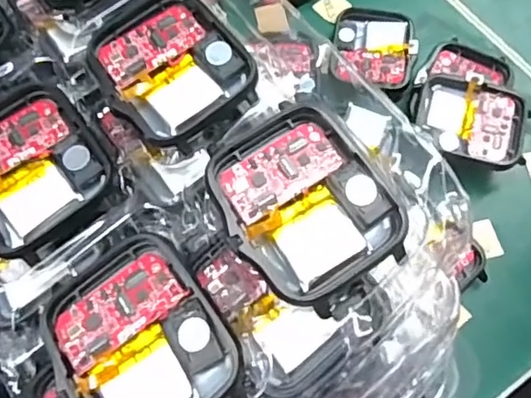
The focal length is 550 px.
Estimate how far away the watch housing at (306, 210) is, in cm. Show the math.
Edges: (229, 139), (365, 292)
Actual size ≈ 5.0 cm
Size in pixels = √((365 - 229)² + (292 - 139)²) = 205 px
Depth = focal length · actual size / size in pixels = 550 · 5.0 / 205 = 13.4 cm
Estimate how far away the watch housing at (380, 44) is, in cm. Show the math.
Edges: (333, 43), (418, 43)
Actual size ≈ 4.0 cm
Size in pixels = 418 - 333 = 85 px
Depth = focal length · actual size / size in pixels = 550 · 4.0 / 85 = 25.9 cm
